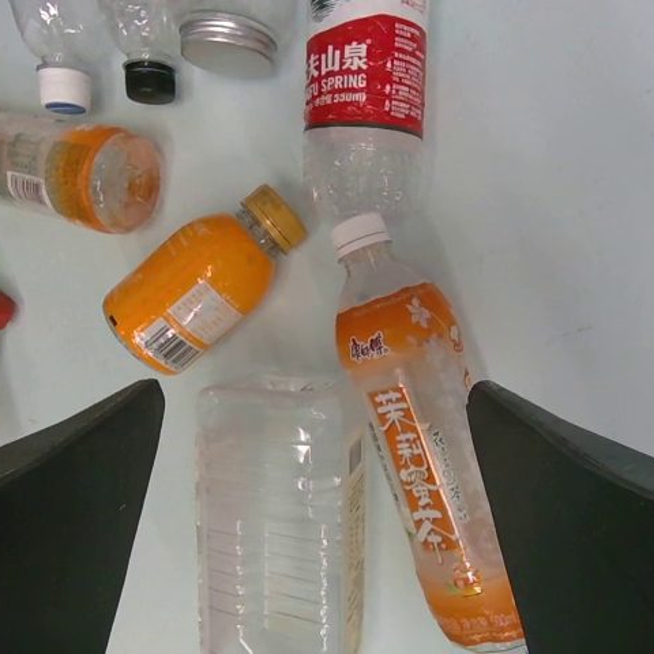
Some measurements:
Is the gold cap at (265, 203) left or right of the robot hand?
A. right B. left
B
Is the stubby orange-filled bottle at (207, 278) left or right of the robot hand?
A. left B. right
A
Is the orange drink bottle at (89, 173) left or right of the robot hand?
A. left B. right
A
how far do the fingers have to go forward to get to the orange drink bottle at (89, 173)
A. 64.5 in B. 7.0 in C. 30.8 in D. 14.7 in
B
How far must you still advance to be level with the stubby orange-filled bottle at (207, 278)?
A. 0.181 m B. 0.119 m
B
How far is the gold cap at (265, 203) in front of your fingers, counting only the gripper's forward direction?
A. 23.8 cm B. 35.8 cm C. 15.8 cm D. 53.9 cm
C
